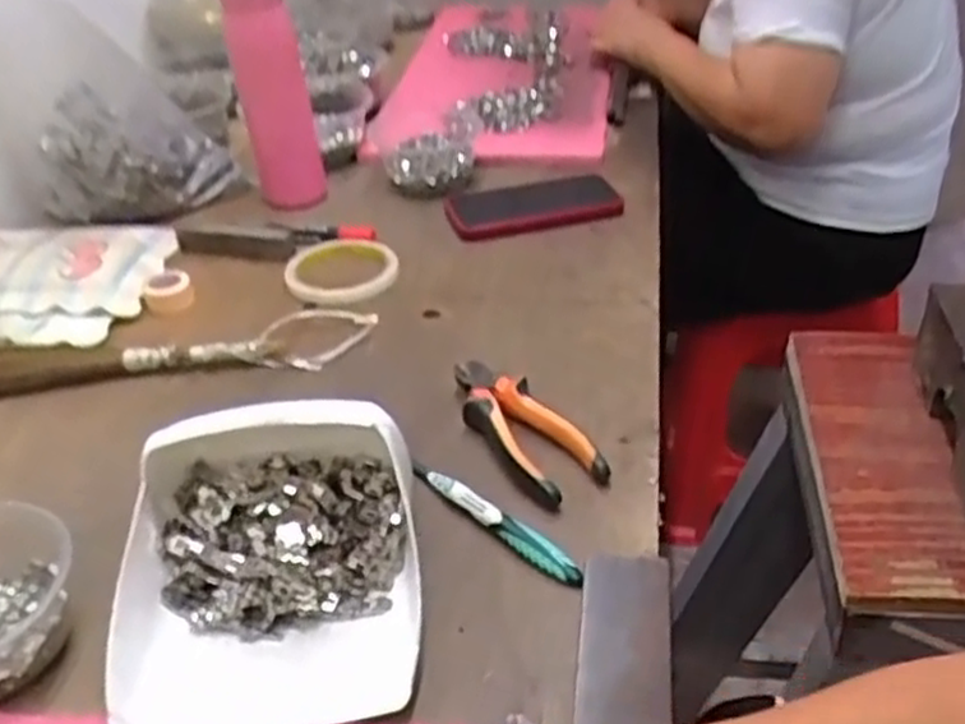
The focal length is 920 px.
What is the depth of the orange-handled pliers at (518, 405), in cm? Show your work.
Edge pixels: (474, 361), (601, 487)
Actual size parallel to the image plane ≈ 12.3 cm
Size in pixels = √((601 - 474)² + (487 - 361)²) = 179 px
Depth = focal length × actual size / size in pixels = 920 × 12.3 / 179 = 63.2 cm
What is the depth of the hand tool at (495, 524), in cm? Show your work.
Edge pixels: (416, 462), (581, 585)
Actual size parallel to the image plane ≈ 12.7 cm
Size in pixels = √((581 - 416)² + (585 - 462)²) = 206 px
Depth = focal length × actual size / size in pixels = 920 × 12.7 / 206 = 56.7 cm
